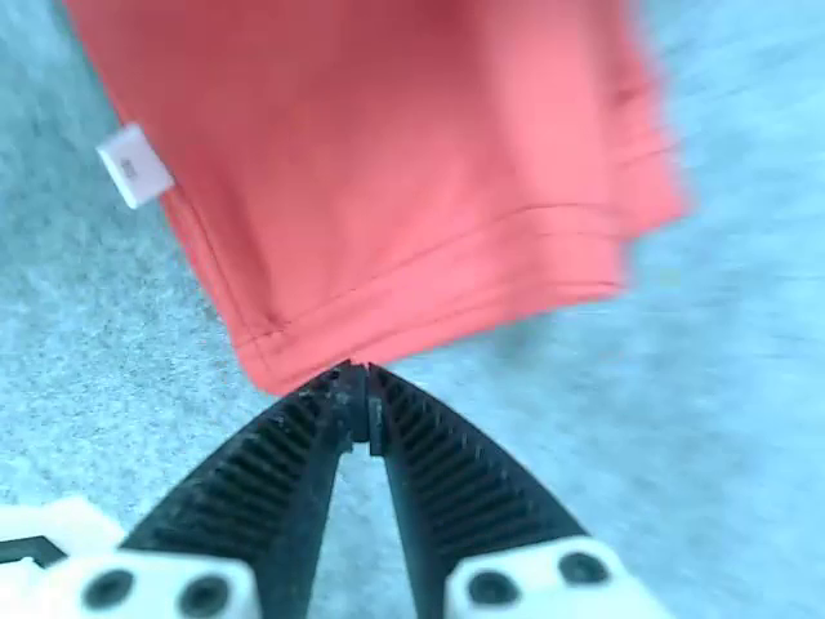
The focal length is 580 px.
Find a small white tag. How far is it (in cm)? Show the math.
Location: (132, 167)
Edge pixels: (113, 135), (154, 197)
Span in pixels = sqrt((154 - 113)^2 + (197 - 135)^2) = 74 px
Physical span: about 2.1 cm
Depth = focal length * physical span / span in pixels = 580 * 2.1 / 74 = 16.5 cm
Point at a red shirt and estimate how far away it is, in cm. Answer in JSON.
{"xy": [388, 169], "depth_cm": 18.4}
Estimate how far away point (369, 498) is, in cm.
22.1
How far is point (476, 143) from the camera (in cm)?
17.9
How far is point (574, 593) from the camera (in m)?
0.073
